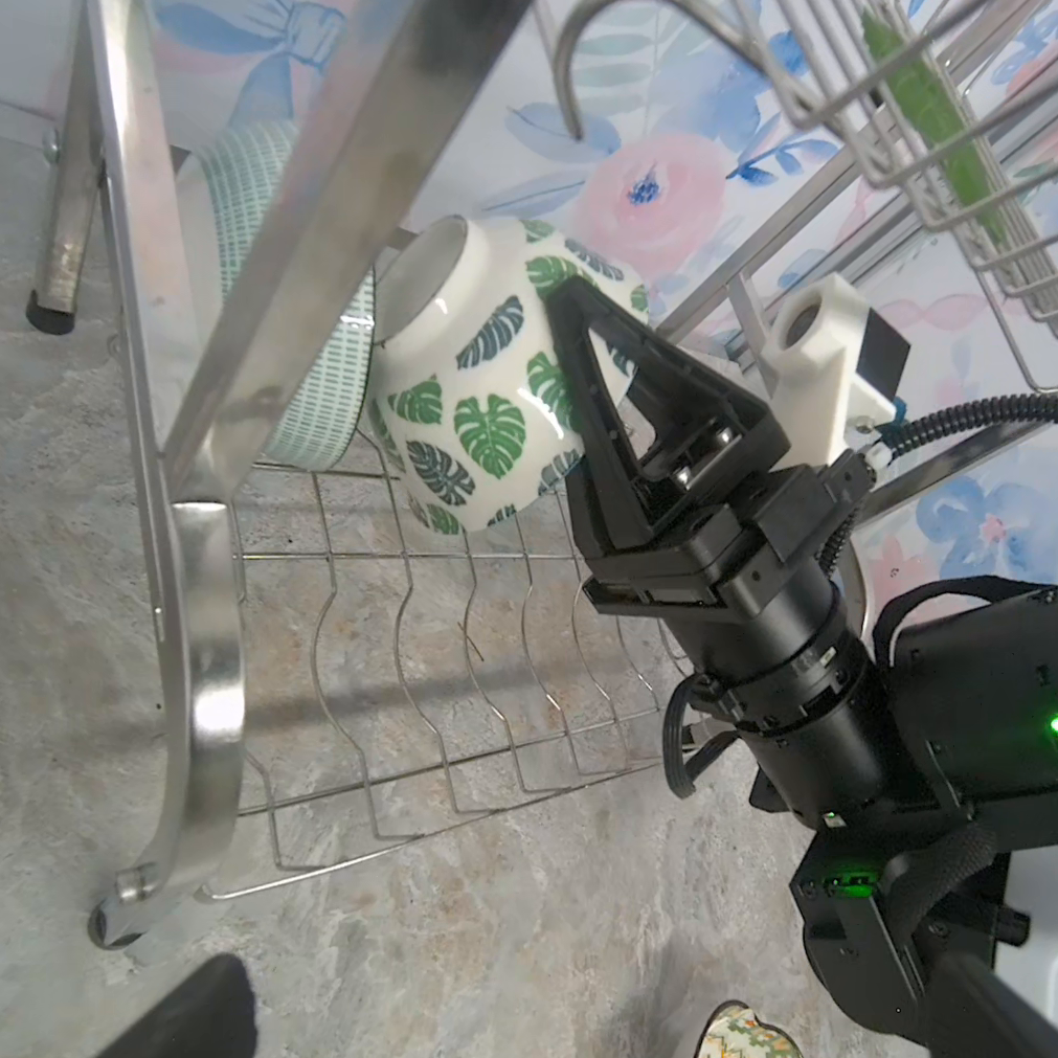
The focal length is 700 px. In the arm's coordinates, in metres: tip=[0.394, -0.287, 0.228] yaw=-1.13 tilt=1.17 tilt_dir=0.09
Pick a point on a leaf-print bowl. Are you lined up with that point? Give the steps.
Leaf-print bowl: pixel (481, 411)
Spot straight below the gripper: (182, 1053)
Offset right in the picture ≈ 0.005 m
Offset up in the picture ≈ 0.157 m
Picture right, in the arm's axes = (cos(yaw), sin(yaw)) = (cos(-1.13), sin(-1.13)) = (0.427, -0.904)
Picture up, in the arm's axes = (-sin(yaw), cos(yaw)) = (0.904, 0.427)
Move = offset right × picture right + offset up × picture up = 0.005 × (0.427, -0.904) + 0.157 × (0.904, 0.427) = (0.144, 0.063) m
Target = tip + move = (0.394, -0.287) + (0.144, 0.063) = (0.538, -0.224) m
Length of the move = √(0.144² + 0.063²) = 0.157 m
Lined up (within 0.02 m)? 0.157 ≥ 0.02, so no
